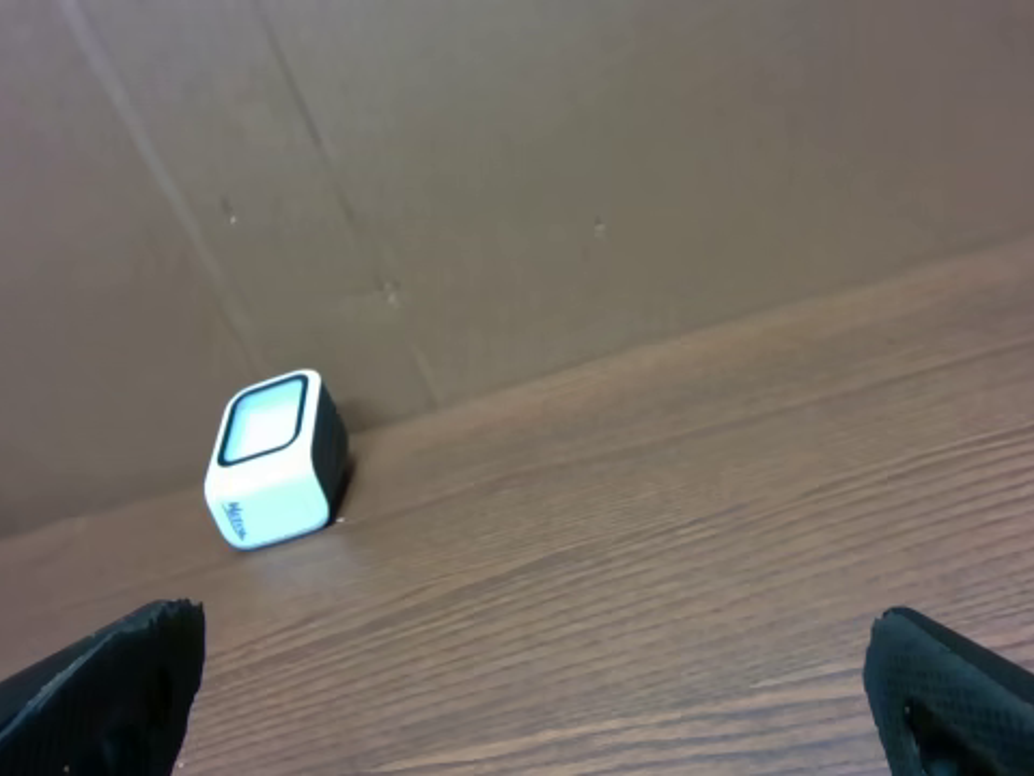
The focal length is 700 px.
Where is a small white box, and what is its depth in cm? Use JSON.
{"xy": [276, 466], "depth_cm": 51.0}
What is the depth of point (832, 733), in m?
0.260
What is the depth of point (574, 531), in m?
0.422
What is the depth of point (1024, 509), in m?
0.323
